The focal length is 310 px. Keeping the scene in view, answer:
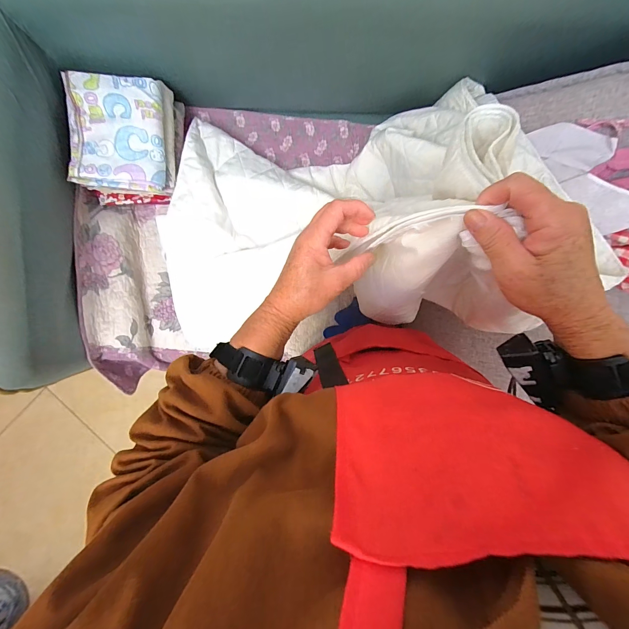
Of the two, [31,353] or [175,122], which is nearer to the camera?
[31,353]

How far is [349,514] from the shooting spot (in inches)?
6.19

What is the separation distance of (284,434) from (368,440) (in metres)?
0.07

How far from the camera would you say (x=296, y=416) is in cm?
23.6

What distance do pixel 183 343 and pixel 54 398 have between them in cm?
88.0

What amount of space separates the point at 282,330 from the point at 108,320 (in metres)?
0.69

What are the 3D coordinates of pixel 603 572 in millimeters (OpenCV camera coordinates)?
(109, 97, 115)

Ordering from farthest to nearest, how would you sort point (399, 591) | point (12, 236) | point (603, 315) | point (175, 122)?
point (175, 122) > point (12, 236) > point (603, 315) > point (399, 591)

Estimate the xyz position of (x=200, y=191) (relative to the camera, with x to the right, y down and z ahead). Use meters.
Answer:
(-0.279, -0.300, 0.746)

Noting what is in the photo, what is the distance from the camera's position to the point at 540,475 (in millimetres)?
165

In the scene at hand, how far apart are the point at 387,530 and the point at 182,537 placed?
112 millimetres

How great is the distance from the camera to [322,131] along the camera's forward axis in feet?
2.82

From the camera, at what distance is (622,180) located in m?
0.52

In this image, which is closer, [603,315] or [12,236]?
[603,315]

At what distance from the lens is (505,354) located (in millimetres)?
286

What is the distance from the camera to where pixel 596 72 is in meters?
0.59

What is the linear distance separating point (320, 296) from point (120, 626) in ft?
0.84

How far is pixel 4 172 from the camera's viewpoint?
58.0 cm

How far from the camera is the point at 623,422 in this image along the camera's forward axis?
23.6 centimetres

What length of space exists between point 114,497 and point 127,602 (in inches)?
4.92

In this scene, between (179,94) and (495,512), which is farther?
(179,94)

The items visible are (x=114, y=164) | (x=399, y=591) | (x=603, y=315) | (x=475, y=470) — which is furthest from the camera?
(x=114, y=164)

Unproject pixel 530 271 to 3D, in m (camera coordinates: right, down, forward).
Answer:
(0.165, -0.033, 0.234)
